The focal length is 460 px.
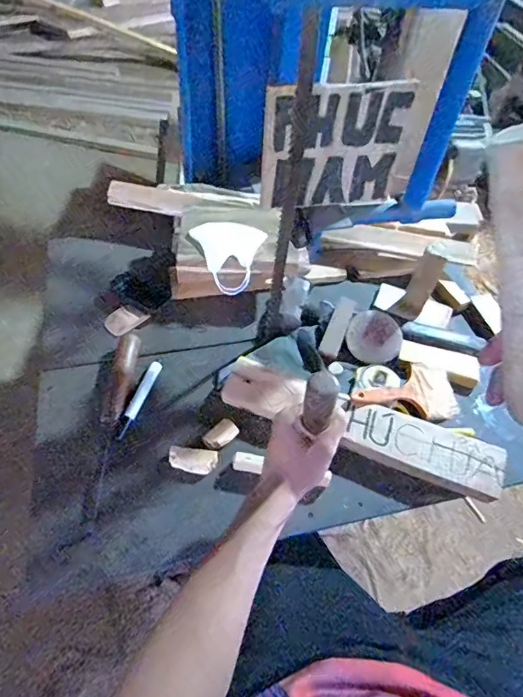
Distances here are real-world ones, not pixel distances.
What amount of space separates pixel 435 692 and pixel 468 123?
1.733 meters

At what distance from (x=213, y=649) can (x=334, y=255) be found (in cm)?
68.8

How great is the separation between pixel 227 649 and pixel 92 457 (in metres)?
0.321

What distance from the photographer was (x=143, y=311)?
0.785 metres

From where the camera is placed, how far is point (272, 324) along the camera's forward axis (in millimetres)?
770

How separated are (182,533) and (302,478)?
0.643ft

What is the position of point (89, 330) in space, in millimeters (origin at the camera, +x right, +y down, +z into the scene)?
(-280, -30, 753)

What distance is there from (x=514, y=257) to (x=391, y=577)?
1245 millimetres

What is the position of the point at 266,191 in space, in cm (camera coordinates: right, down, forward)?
(0.7, -19.9, 58.8)

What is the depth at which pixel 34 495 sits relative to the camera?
582 millimetres

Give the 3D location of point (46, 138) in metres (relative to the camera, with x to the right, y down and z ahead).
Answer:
(-1.060, -1.035, 2.278)

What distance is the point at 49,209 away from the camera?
7.275 ft

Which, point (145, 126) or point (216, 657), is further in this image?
point (145, 126)

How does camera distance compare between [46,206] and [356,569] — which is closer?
[356,569]

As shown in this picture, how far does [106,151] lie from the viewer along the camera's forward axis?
7.967 ft

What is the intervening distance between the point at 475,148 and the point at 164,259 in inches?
50.01

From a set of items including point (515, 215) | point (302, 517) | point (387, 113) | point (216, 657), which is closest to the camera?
point (515, 215)

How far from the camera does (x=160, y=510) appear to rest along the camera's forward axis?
1.944 ft

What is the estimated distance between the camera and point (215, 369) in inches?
29.13

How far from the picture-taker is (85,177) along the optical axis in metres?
2.365

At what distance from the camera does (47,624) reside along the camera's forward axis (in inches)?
18.78

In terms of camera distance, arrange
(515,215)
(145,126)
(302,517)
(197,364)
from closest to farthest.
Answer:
1. (515,215)
2. (302,517)
3. (197,364)
4. (145,126)

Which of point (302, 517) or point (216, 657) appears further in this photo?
point (302, 517)
